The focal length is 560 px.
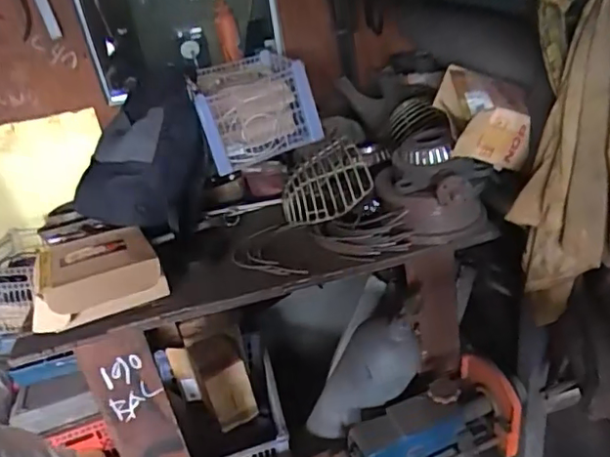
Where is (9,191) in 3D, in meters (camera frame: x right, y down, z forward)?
(-1.009, -0.124, 1.977)

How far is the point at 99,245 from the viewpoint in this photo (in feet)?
3.786

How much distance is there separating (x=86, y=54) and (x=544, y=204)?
1.430 meters

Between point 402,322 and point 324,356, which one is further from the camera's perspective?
point 324,356

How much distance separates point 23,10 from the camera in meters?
1.582

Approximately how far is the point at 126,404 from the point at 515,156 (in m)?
0.867

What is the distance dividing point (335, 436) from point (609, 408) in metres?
0.610

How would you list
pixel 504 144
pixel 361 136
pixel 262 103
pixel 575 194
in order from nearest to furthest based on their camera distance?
pixel 575 194 < pixel 504 144 < pixel 262 103 < pixel 361 136

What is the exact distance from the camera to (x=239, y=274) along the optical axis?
1081 mm

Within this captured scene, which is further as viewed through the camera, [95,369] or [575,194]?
[95,369]

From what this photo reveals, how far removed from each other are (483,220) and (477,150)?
0.152 metres

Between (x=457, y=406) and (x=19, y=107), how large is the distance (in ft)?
5.027

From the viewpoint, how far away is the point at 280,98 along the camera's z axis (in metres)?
1.392

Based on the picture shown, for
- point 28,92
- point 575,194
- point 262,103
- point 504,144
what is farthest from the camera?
point 28,92

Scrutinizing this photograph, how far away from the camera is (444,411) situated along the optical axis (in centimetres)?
118.7

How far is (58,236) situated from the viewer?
1373 millimetres

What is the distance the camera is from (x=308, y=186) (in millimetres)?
1267

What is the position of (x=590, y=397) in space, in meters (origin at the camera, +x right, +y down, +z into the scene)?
(0.555, 0.329, 1.060)

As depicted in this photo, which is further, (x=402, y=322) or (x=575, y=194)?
(x=402, y=322)

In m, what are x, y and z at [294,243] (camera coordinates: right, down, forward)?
(-0.020, 0.031, 1.127)

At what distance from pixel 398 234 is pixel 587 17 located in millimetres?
488

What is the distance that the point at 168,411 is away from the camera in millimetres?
1126

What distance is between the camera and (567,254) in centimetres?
87.5
